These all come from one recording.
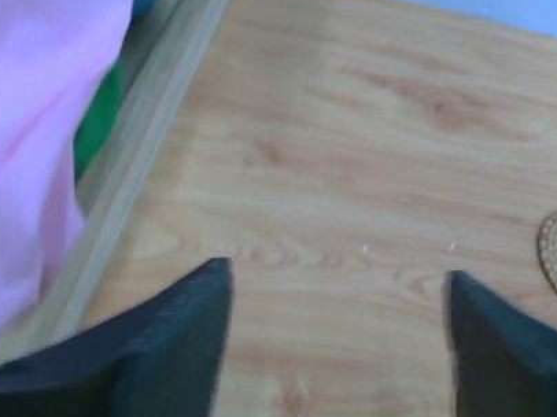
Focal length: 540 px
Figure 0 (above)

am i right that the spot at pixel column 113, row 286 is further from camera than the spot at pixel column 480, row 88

nope

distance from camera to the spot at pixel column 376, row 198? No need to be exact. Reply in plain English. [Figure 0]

The depth is 381mm.

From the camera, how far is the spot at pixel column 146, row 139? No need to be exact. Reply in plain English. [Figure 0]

I'd say 343mm.

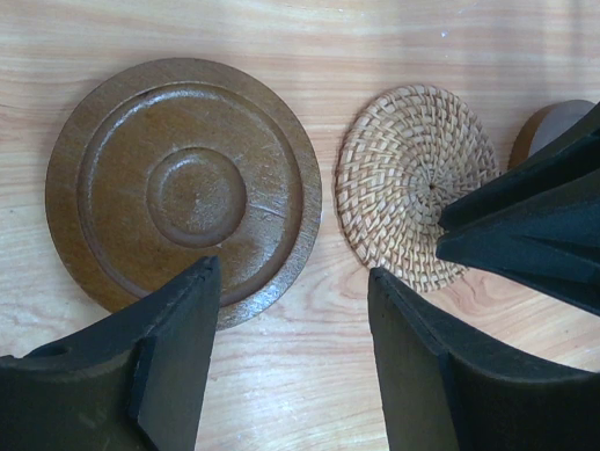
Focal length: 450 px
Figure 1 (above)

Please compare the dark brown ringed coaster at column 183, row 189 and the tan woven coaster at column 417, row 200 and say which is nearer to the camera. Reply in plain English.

The dark brown ringed coaster.

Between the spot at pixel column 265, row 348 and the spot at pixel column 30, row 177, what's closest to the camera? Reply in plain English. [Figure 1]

The closer one is the spot at pixel column 30, row 177.

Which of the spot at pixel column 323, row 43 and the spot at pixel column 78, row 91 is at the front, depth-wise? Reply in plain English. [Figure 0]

I'd say the spot at pixel column 78, row 91.

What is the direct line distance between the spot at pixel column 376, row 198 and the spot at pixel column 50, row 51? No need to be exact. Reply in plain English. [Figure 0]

It's about 231mm.

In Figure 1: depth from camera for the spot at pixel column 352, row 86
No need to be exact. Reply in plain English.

I'd estimate 220mm.

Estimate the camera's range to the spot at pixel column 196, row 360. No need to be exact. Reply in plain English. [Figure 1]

About 114mm from the camera.

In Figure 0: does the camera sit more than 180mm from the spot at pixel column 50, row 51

yep

